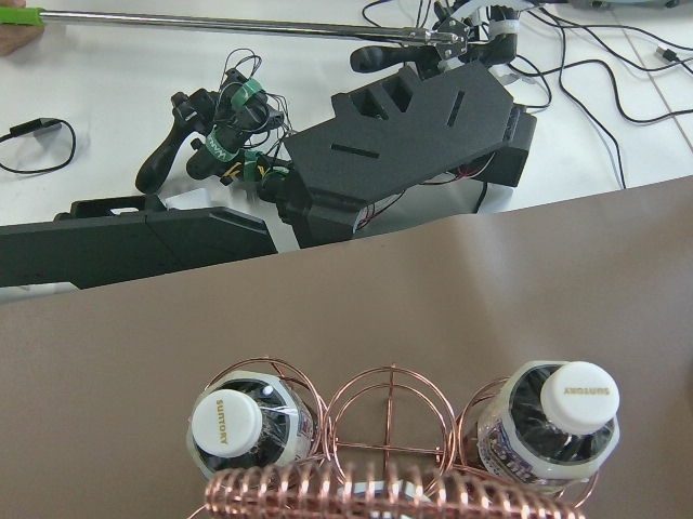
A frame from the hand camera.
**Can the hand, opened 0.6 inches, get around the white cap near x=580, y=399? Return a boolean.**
false

